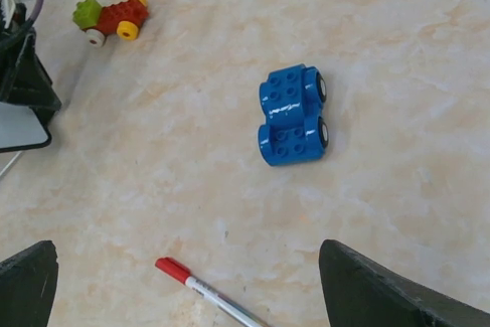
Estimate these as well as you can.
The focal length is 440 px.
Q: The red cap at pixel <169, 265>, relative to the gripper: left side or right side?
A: Left
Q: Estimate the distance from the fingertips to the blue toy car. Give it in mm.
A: 275 millimeters
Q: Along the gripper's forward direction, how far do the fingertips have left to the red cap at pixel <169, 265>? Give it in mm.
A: 138 millimeters
